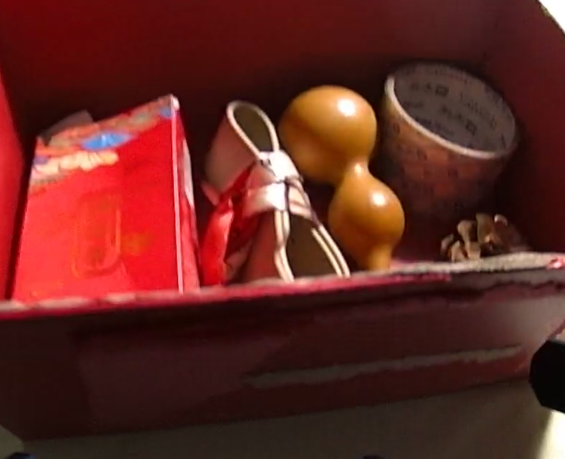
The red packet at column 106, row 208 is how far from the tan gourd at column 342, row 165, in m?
0.124

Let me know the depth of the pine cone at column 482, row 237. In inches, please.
10.5

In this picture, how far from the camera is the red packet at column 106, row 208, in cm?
23.5

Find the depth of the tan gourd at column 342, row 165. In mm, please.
283

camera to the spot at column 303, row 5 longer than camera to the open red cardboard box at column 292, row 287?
Yep

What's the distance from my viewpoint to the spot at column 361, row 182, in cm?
27.5

